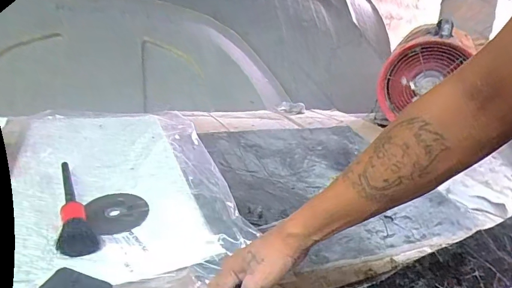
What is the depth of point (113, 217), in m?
0.58
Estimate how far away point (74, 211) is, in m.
0.55
